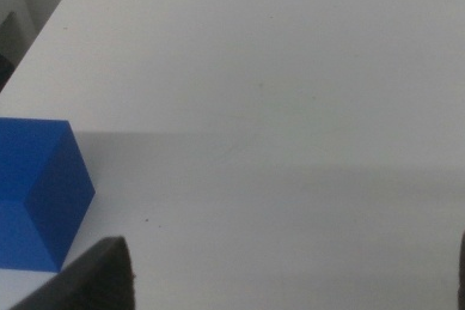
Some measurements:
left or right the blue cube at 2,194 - Left
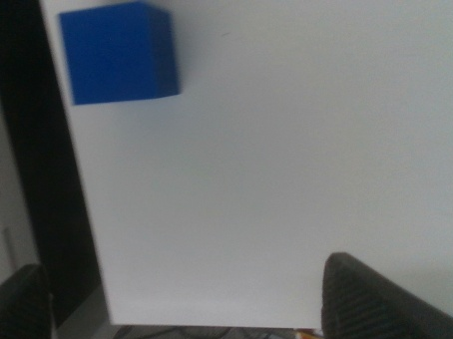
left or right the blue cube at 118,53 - Left
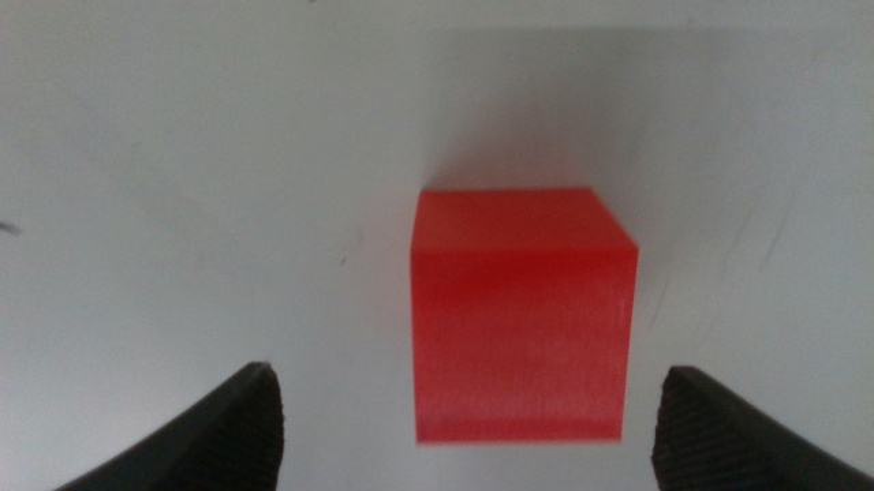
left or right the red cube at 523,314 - Right
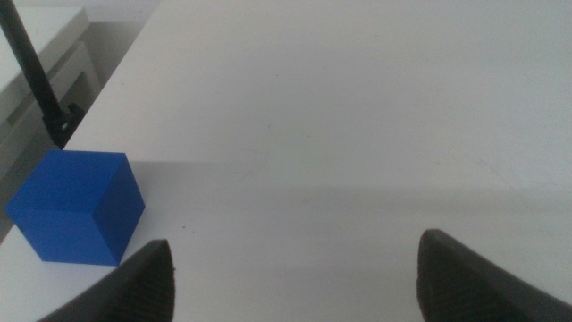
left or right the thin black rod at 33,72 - Left
